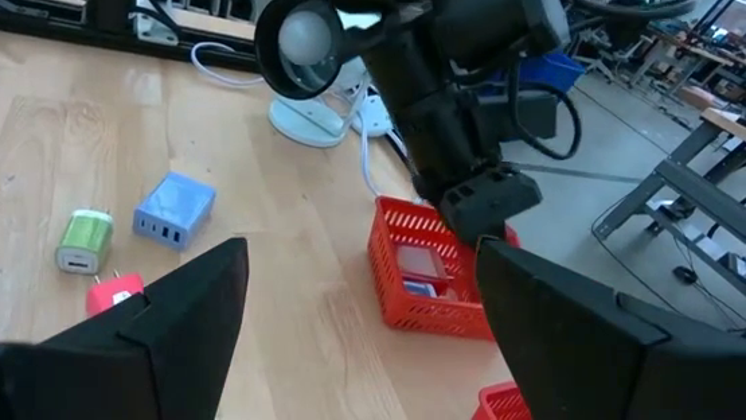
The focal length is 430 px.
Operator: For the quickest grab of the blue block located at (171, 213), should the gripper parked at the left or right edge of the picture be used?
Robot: left
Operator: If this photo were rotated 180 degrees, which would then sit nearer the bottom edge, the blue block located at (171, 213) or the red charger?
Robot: the blue block
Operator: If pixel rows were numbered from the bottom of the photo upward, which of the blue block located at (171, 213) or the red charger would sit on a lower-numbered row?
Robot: the red charger
